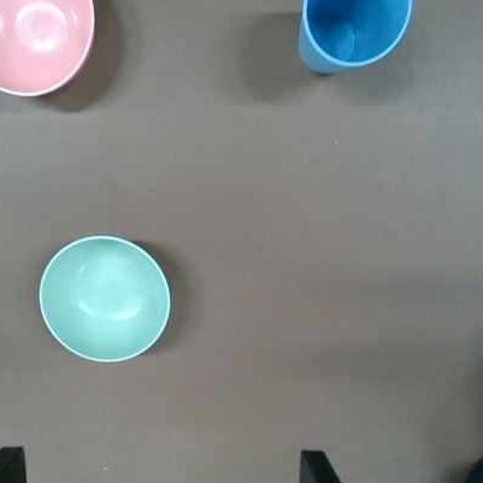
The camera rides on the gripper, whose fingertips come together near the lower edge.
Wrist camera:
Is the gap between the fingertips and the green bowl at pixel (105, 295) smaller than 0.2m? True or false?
false
